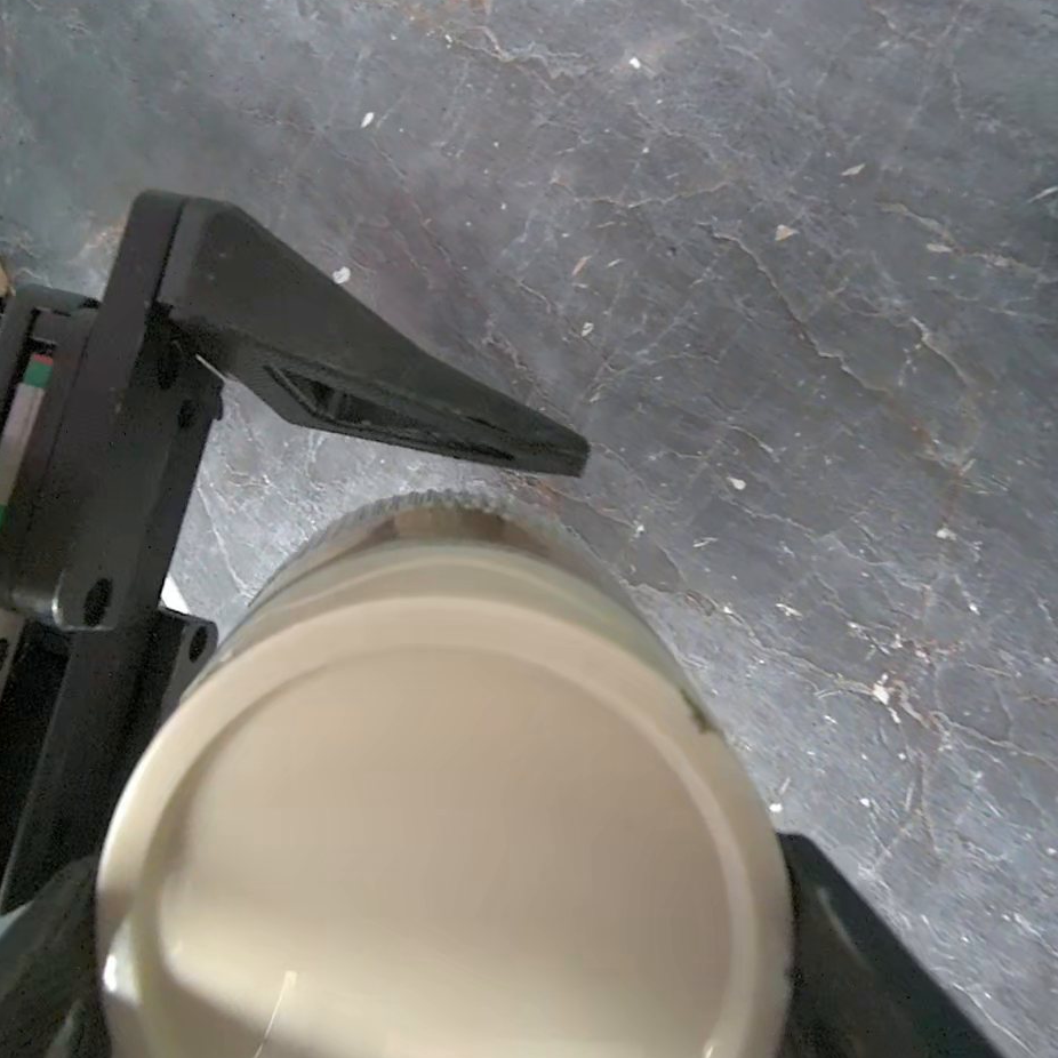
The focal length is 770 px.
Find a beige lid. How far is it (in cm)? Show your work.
Pixel: (442, 890)
Opposite edges: (105, 842), (778, 842)
Span in the image = 778 - 105 = 673 px
Actual span ≈ 7.6 cm
Depth = focal length × actual span / span in the image = 770 × 7.6 / 673 = 8.7 cm
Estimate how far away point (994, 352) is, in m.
0.221
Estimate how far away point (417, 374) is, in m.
0.153
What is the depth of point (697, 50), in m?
0.257
